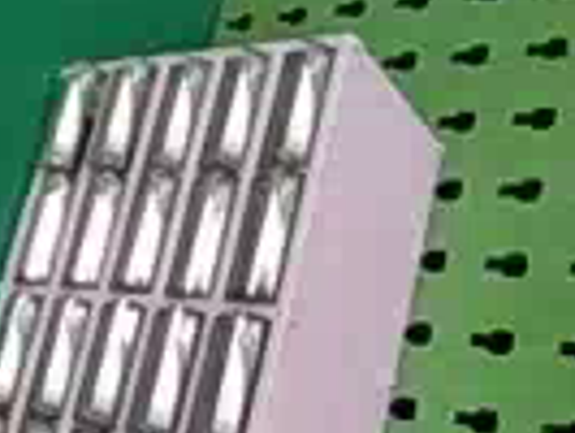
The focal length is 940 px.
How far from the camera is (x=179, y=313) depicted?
522 millimetres

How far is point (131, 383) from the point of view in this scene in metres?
0.52

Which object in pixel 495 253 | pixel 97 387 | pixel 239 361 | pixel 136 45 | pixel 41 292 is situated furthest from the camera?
pixel 136 45

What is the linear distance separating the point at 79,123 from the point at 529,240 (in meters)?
0.29

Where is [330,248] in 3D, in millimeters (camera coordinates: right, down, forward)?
(21, 19, 540)

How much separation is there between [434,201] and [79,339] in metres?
0.26

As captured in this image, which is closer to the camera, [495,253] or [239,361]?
[239,361]

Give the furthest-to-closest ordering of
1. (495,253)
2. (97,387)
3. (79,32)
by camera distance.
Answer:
1. (79,32)
2. (495,253)
3. (97,387)

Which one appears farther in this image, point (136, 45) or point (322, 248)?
point (136, 45)

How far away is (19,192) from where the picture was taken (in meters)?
0.63

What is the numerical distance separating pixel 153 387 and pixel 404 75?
0.32 meters

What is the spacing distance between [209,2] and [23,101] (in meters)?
0.24

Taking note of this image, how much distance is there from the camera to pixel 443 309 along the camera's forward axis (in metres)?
0.63

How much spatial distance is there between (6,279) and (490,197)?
12.58 inches

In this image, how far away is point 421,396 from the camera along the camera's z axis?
61.0 cm

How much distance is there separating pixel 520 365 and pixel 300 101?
0.21m

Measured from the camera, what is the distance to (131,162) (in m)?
0.59

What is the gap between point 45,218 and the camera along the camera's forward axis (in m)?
0.60

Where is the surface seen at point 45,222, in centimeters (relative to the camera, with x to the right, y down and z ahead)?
(-15.9, 0.3, 60.2)

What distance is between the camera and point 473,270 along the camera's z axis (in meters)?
0.63

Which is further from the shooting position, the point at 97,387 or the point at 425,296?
the point at 425,296

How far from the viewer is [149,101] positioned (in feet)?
1.96

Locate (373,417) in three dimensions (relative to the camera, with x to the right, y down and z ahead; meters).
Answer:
(0.051, 0.126, 0.598)
